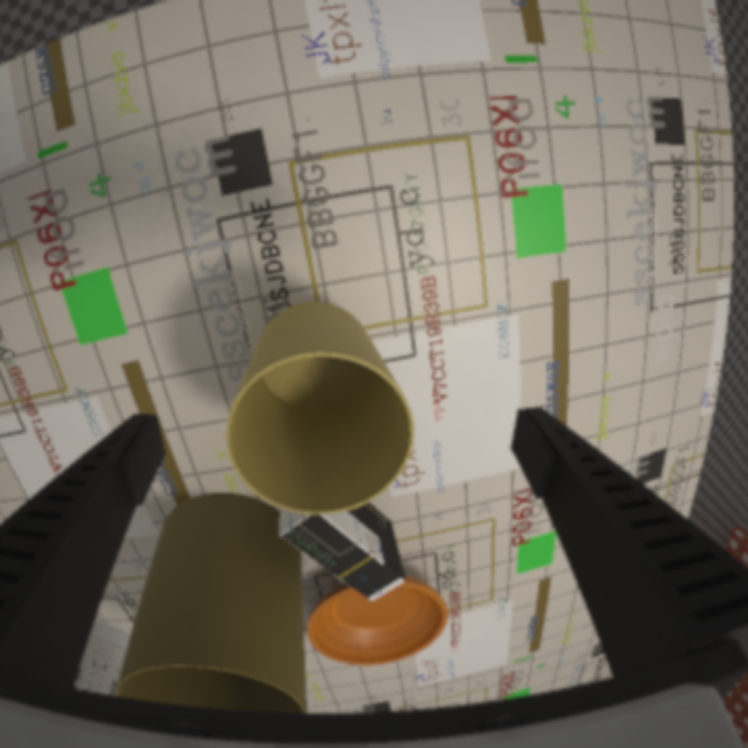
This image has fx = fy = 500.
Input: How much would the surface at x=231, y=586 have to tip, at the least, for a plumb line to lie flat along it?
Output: 0 degrees
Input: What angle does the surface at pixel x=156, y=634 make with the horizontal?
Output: 90 degrees
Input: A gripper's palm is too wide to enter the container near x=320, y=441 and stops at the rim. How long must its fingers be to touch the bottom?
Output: 8.2 cm
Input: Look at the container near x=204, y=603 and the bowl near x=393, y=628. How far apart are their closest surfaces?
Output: 1.7 cm
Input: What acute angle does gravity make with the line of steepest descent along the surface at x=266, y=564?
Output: 0 degrees
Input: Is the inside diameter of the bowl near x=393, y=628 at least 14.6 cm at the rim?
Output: no
